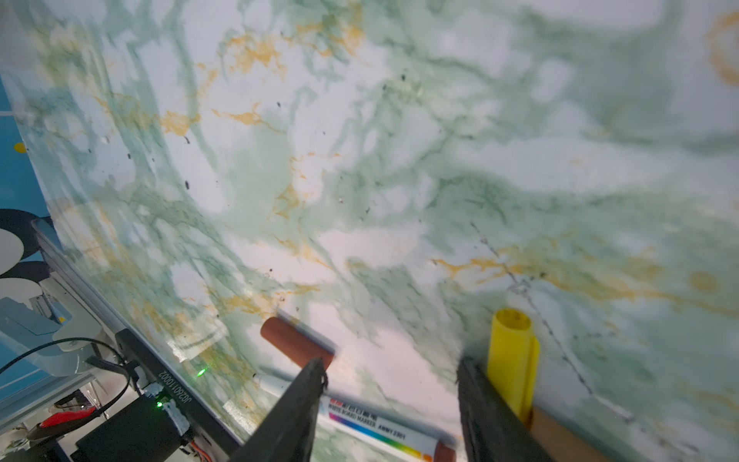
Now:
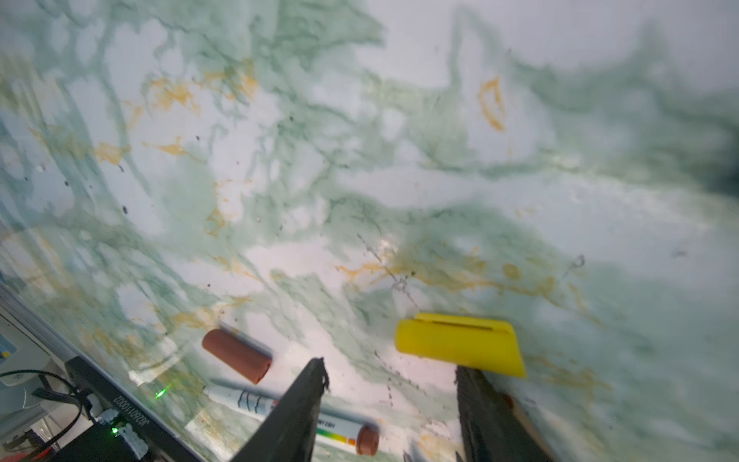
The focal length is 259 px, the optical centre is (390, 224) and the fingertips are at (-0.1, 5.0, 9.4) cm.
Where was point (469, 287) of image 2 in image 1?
[626, 298]
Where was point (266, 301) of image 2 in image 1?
[337, 292]
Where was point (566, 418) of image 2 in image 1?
out of view
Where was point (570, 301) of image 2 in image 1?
out of view
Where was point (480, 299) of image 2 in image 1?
[641, 314]
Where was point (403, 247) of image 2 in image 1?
[534, 241]
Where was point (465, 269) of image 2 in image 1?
[625, 274]
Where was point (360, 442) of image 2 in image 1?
[437, 460]
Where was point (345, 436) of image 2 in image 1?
[419, 450]
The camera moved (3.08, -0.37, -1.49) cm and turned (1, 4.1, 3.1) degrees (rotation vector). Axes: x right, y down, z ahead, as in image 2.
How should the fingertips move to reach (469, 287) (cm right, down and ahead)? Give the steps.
Match in image 1: (626, 298)
Lens distortion: small
With the camera's turn undone = (626, 298) rotated by (-1, -4.1, -3.1) degrees = (599, 287)
Parallax in x = 599 - 469 = 130 px
Pixels from centre = 599 - 390 = 209 px
Depth = (focal length · move right - pixels from centre · move ahead) / parallax = (259 · 3.08 - 209 · (-1.49)) / 130 = (797.72 - (-311.41)) / 130 = 1109.13 / 130 = 8.5 cm
Right of the camera = (x - centre x) · depth / focal length = (469 - 390) · 8.5 / 259 = 2.6 cm
Down from the camera = (y - centre y) · depth / focal length = (287 - 224) · 8.5 / 259 = 2.1 cm
From the fingertips = (right, down, depth) - fingertips = (2.6, 2.1, 8.5) - (-0.1, 5.0, 9.4) = (2.7, -2.9, -0.9) cm
Would the fingertips close on that exact spot? no
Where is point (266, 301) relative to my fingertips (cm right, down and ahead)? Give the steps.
Match in image 1: (337, 292)
Lens distortion: small
With the camera's turn undone = (337, 292) rotated by (-1, -4.1, -3.1) degrees = (321, 301)
Parallax in x = 321 - 266 = 55 px
Pixels from centre = 321 - 390 = -69 px
Depth = (focal length · move right - pixels from centre · move ahead) / parallax = (259 · 3.08 - (-69) · (-1.49)) / 55 = (797.72 - 102.81) / 55 = 694.91 / 55 = 12.6 cm
Right of the camera ≈ -6.1 cm
Down from the camera ≈ 3.5 cm
From the fingertips = (right, down, depth) - fingertips = (-6.1, 3.5, 12.6) - (-0.1, 5.0, 9.4) = (-6.0, -1.5, 3.2) cm
Would the fingertips close on that exact spot? no
